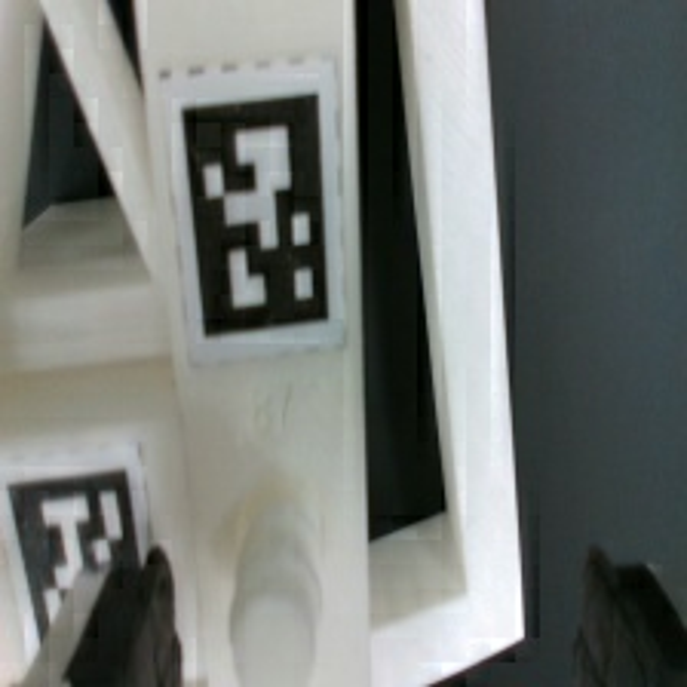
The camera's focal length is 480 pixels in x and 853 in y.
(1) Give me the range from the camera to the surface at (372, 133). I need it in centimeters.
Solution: 17.1 cm
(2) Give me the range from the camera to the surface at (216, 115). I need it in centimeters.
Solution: 7.1 cm
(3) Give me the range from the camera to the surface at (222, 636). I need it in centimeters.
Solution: 8.9 cm
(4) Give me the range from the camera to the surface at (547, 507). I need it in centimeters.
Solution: 20.9 cm
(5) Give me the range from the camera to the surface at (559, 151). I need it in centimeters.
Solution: 17.7 cm
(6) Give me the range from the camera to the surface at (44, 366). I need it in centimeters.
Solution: 8.5 cm
